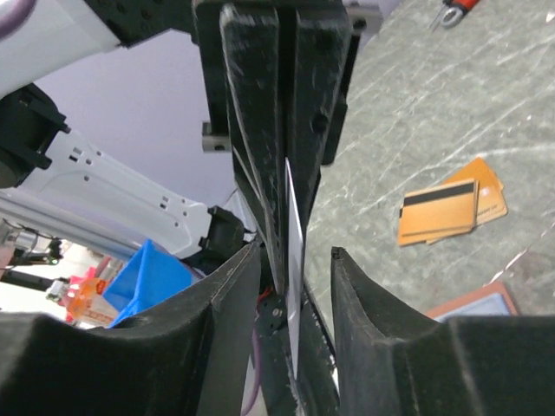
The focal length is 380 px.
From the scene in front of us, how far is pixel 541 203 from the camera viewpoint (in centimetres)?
31.8

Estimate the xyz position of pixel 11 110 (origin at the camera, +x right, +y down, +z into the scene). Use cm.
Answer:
(-24.5, -9.0, 36.5)

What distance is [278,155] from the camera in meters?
0.17

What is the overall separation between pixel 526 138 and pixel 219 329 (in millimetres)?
388

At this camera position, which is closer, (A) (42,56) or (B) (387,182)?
(A) (42,56)

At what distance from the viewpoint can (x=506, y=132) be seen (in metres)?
0.38

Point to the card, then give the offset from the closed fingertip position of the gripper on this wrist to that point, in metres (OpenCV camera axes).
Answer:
(292, 229), offset (0.000, -0.008, 0.023)

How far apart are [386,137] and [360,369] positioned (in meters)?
0.50

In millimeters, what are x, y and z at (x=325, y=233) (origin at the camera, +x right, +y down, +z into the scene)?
(70, 37, 541)

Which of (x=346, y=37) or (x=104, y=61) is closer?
(x=346, y=37)

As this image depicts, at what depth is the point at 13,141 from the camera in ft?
1.18

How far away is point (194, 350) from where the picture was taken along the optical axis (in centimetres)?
7.0

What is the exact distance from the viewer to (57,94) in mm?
648

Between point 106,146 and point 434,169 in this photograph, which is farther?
point 106,146

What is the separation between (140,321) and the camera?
77 mm

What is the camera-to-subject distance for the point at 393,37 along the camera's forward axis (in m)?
0.63

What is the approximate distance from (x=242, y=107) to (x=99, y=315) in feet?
2.89

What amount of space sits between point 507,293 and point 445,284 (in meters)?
0.06
